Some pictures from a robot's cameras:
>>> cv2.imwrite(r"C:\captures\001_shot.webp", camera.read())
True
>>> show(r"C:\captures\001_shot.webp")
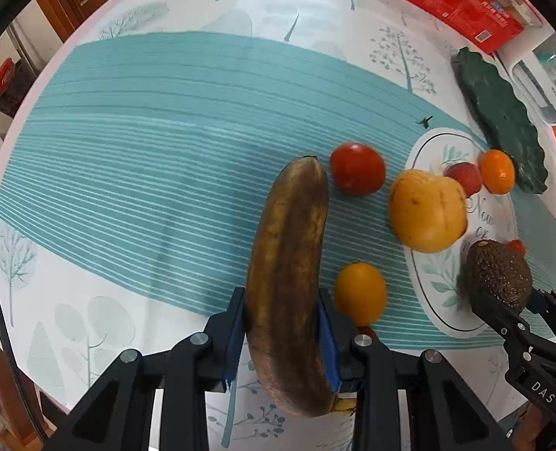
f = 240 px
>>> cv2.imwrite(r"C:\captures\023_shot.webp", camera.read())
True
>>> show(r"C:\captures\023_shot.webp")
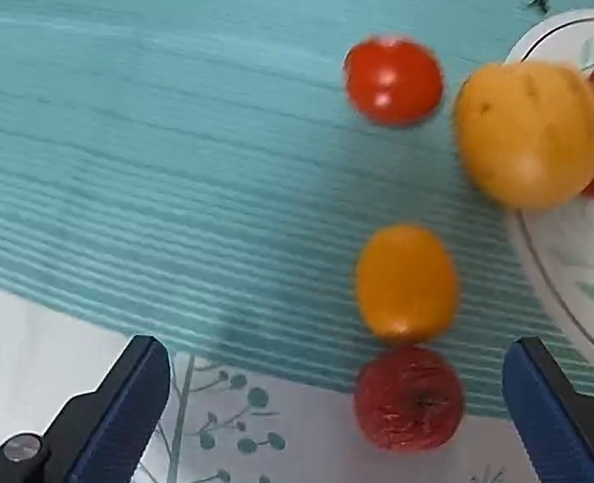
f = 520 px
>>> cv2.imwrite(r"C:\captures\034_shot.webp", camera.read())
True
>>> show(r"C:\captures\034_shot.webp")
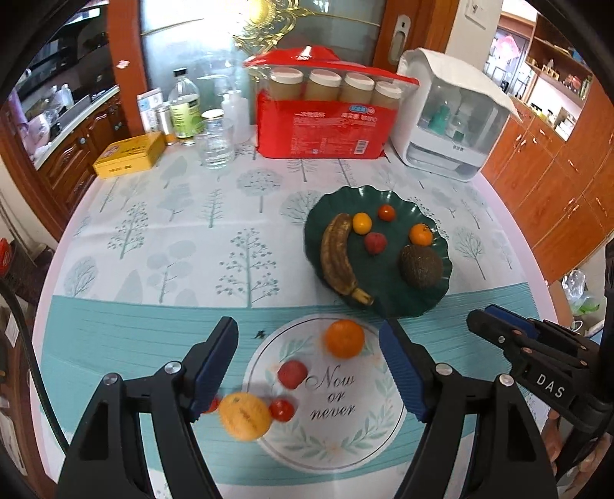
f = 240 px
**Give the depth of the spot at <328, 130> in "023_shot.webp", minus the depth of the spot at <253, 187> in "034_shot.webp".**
-21.8 centimetres

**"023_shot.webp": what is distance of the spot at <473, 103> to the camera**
15.5 centimetres

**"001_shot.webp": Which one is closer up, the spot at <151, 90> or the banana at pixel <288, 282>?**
the banana at pixel <288, 282>

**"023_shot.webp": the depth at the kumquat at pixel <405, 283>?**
14.6 centimetres

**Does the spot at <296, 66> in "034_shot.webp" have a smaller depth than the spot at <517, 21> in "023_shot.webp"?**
no

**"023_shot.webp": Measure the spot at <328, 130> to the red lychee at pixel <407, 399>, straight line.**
10.2 centimetres

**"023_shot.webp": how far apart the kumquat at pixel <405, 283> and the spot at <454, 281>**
1.7 centimetres

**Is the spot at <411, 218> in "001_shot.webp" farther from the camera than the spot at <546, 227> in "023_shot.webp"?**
no

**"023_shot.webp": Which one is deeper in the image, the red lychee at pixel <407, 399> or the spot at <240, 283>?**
the spot at <240, 283>

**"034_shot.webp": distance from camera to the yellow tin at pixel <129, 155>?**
37.9 centimetres

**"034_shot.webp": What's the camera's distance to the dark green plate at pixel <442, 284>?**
30.9 centimetres

